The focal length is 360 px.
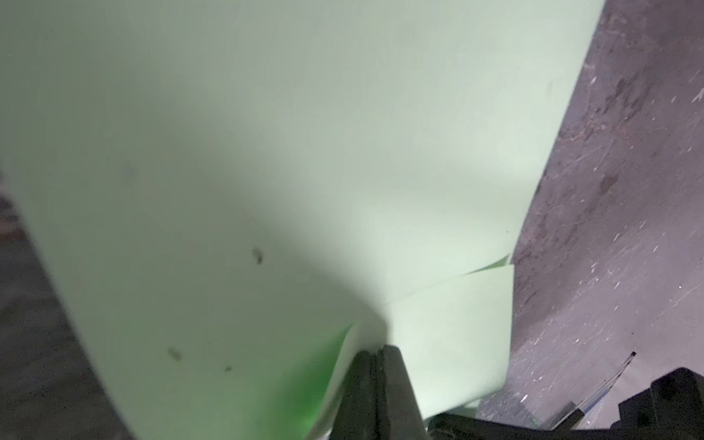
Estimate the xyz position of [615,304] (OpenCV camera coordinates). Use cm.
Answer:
(20.6, 6.1, 27.6)

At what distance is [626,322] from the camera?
1.184ft

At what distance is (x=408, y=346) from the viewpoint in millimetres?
110

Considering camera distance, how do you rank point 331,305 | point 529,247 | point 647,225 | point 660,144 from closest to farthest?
point 331,305
point 529,247
point 660,144
point 647,225

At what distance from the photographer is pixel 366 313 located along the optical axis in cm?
9.0

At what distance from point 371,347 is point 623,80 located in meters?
0.10

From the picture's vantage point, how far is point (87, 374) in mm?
58

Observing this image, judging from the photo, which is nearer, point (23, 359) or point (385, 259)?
point (23, 359)

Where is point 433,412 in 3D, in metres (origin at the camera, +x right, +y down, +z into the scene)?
(0.030, 0.062, 0.134)

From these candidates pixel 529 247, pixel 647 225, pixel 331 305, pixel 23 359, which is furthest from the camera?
pixel 647 225

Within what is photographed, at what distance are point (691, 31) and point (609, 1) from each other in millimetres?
62

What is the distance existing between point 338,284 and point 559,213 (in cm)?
8.9

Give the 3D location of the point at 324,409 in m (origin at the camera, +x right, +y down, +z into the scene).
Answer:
(-0.007, 0.046, 0.102)

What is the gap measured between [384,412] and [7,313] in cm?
6.3

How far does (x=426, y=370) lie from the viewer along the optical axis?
12.2cm

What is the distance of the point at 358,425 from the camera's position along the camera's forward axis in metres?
0.08

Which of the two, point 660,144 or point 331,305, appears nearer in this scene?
point 331,305

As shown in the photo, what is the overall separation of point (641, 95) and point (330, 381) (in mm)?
127

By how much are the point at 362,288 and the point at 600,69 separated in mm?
82

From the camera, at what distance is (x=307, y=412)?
98mm

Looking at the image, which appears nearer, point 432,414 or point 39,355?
point 39,355

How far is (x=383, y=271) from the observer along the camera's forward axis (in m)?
0.08

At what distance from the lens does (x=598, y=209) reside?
142mm
